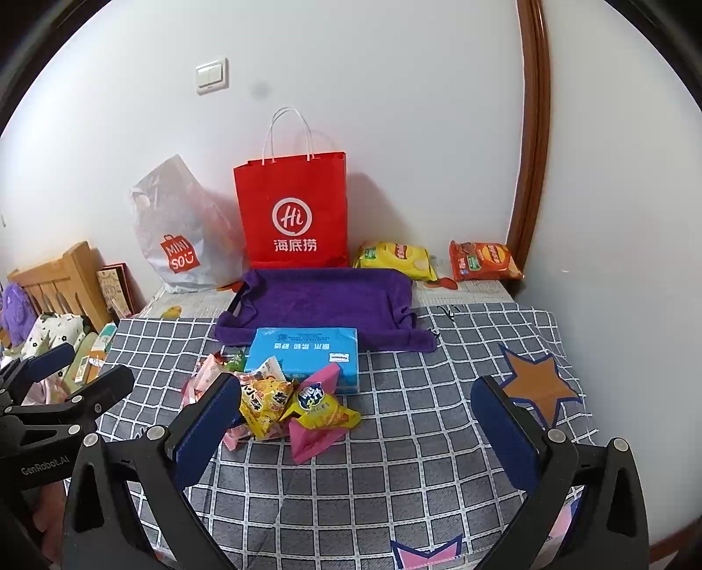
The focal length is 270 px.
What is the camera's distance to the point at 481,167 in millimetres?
561

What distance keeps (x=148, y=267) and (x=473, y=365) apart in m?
0.958

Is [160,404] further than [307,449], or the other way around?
[160,404]

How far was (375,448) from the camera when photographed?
29.7cm

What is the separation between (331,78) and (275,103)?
0.135m

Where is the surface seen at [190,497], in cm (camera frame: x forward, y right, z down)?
(21.9, -20.6, 24.7)

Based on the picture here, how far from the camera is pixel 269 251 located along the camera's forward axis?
1.881 feet

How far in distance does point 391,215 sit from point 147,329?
62.5cm

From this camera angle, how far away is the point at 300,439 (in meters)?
0.281

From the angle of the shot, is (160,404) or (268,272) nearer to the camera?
(160,404)

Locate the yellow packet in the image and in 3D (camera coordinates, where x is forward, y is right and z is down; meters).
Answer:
(325, 415), at (0.285, -0.035, 0.132)

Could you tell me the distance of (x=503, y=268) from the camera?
1.991 feet

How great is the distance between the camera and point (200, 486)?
9.20 inches

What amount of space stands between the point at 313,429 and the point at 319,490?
0.251 feet

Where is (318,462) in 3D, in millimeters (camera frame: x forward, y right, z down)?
(276, -44, 193)

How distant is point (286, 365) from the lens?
341mm

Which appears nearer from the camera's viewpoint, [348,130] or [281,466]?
[281,466]

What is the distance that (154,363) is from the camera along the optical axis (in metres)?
0.389
